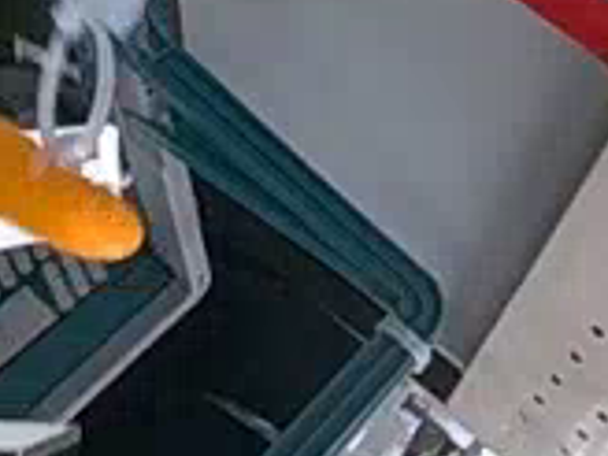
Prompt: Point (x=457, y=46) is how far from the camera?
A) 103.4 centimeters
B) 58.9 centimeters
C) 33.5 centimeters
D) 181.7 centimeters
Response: C) 33.5 centimeters

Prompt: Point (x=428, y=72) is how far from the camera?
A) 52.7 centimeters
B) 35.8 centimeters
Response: B) 35.8 centimeters

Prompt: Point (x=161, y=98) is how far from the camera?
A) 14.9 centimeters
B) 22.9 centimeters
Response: B) 22.9 centimeters

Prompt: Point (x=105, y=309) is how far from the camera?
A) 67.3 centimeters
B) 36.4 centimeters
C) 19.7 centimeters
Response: B) 36.4 centimeters

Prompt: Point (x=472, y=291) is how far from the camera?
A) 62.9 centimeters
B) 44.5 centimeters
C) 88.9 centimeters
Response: B) 44.5 centimeters

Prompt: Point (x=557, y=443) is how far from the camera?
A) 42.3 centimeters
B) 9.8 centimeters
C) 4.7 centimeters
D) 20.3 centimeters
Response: A) 42.3 centimeters

